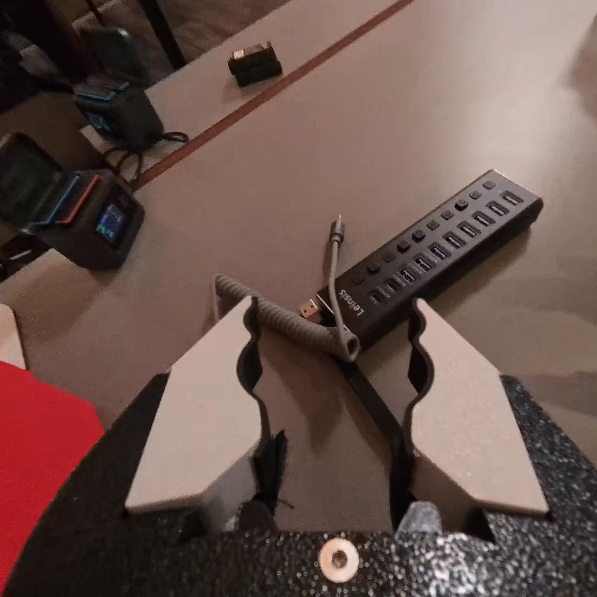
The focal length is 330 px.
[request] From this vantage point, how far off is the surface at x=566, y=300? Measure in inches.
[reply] Approximately 7.8 inches.
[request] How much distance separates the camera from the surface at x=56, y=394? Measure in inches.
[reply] 8.8 inches.
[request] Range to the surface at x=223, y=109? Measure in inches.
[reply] Depth: 16.9 inches.
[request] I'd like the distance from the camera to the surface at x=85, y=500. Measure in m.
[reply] It's about 0.062 meters away.
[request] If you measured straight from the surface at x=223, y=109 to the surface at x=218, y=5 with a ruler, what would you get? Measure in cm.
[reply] About 284.9 centimeters apart.
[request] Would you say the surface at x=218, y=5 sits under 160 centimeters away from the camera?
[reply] Nope
